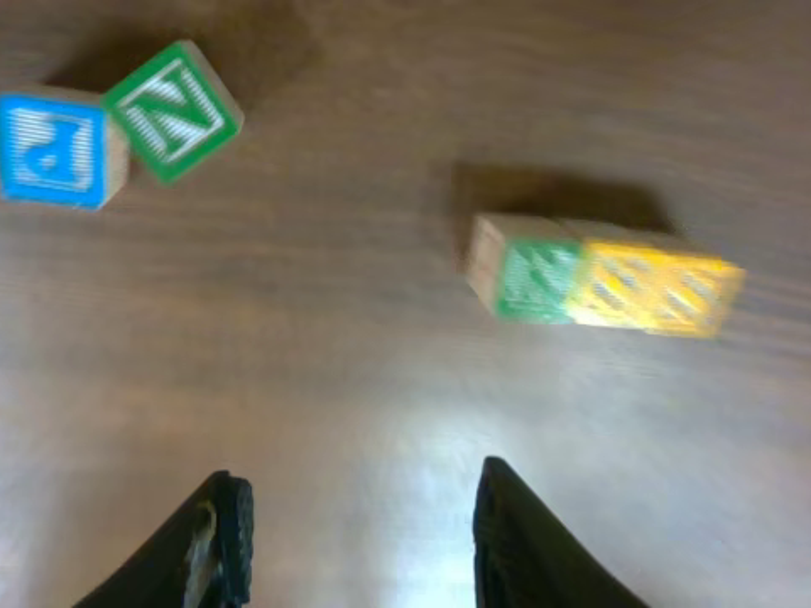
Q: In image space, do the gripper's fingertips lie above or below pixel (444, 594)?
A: above
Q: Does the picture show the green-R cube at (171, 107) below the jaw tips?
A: no
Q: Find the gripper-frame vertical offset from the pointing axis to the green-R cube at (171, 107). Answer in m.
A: 0.053 up
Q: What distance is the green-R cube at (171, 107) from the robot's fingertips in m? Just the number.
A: 0.128
